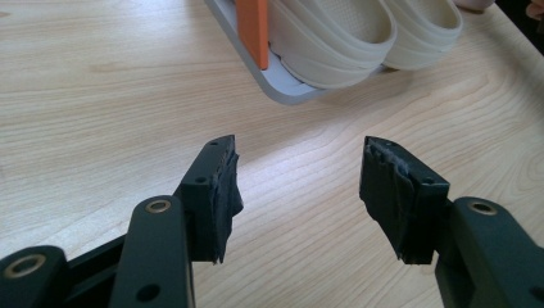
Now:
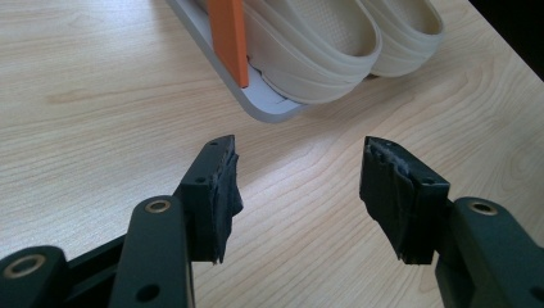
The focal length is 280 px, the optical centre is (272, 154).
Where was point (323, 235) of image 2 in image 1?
[330, 210]
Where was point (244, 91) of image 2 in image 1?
[263, 73]
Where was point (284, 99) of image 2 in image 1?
[300, 83]
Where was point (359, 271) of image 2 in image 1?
[363, 246]
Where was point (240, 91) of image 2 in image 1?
[260, 73]
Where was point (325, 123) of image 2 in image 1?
[338, 109]
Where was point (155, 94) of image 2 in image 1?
[183, 71]
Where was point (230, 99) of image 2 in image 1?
[250, 80]
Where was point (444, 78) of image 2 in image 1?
[463, 78]
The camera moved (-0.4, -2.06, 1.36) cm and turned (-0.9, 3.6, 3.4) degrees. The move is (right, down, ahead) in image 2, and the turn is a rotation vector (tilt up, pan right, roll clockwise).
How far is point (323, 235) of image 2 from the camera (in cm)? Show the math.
Match in image 1: (330, 210)
Lens distortion: small
With the camera's turn undone = (330, 210) rotated by (0.9, -3.6, -3.4) degrees = (315, 202)
Parallax in y = 202 - 235 = -33 px
Pixels from centre = 202 - 154 = 48 px
Depth = (focal length · move down - pixels from centre · move ahead) / parallax = (280 · (-2.06) - 48 · 1.36) / (-33) = (-576.8 - 65.28) / (-33) = -642.08 / (-33) = 19.5 cm
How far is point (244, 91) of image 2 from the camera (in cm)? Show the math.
Match in image 1: (263, 73)
Lens distortion: small
With the camera's turn undone = (263, 73) rotated by (0.9, -3.6, -3.4) degrees = (240, 69)
Parallax in y = 69 - 91 = -22 px
Pixels from centre = 69 - 154 = -85 px
Depth = (focal length · move down - pixels from centre · move ahead) / parallax = (280 · (-2.06) - (-85) · 1.36) / (-22) = (-576.8 - (-115.6)) / (-22) = -461.2 / (-22) = 21.0 cm
